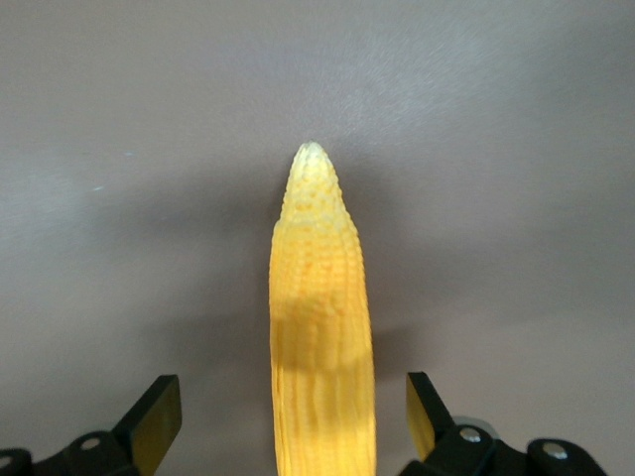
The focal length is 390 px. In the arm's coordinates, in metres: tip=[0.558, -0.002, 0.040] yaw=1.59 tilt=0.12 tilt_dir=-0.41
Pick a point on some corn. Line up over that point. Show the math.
Corn: at (322, 379)
Going straight down, the gripper lands at: (294, 379)
Offset right in the image ≈ 0.013 m
Offset up in the image ≈ 0.006 m
Image right, in the arm's axes = (cos(yaw), sin(yaw)) = (cos(1.59), sin(1.59)) = (-0.019, 1.000)
Image up, in the arm's axes = (-sin(yaw), cos(yaw)) = (-1.000, -0.019)
Move = offset right · image right + offset up · image up = 0.013 · (-0.019, 1.000) + 0.006 · (-1.000, -0.019) = (-0.006, 0.013) m
Goal = tip + move = (0.558, -0.002) + (-0.006, 0.013) = (0.552, 0.011) m
Length of the move = √((-0.006)² + 0.013²) = 0.014 m
Lined up before moving (within 0.02 m)? 0.014 < 0.02, so yes
